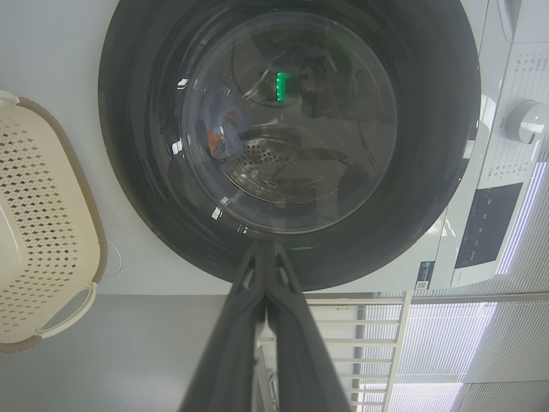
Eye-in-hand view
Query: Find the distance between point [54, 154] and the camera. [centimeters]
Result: About 42.0 cm
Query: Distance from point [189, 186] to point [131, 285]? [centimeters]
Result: About 28.8 cm
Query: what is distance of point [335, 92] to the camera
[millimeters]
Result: About 370 mm
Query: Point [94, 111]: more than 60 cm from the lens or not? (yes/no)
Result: No
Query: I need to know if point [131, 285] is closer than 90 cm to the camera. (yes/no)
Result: Yes
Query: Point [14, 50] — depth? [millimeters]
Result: About 376 mm
